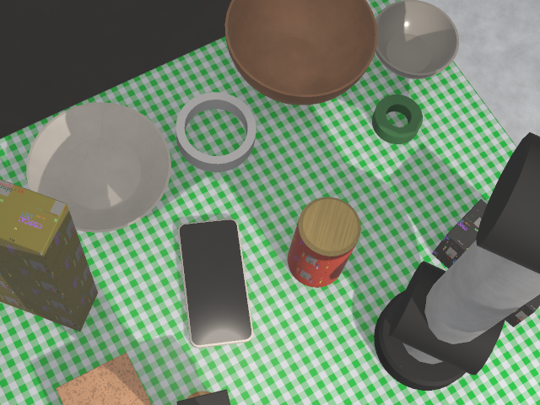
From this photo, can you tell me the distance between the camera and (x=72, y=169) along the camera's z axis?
3.415 feet

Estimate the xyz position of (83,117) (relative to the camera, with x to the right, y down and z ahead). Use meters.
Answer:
(-0.223, -0.102, 1.053)

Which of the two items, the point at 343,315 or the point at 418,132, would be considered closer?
the point at 343,315

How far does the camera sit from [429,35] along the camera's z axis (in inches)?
45.10

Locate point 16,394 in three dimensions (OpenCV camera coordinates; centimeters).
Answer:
(-27.2, 20.6, 94.2)

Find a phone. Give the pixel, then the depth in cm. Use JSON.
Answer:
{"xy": [214, 283], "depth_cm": 99.8}

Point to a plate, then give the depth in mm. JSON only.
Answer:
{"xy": [100, 164], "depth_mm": 1046}

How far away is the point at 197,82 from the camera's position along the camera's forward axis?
1.103 metres

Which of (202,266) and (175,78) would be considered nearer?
(202,266)

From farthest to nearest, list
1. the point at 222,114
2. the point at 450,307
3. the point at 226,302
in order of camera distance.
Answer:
the point at 222,114 → the point at 226,302 → the point at 450,307

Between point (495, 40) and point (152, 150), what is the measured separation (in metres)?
1.365

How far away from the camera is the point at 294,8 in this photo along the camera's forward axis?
3.703 ft

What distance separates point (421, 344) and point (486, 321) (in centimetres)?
12.4

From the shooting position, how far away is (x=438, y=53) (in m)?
1.136

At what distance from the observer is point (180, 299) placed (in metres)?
0.996

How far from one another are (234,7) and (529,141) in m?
0.565

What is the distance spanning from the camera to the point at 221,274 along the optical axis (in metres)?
1.003

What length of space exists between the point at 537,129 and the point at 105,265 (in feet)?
4.531

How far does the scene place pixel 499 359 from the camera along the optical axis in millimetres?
1001
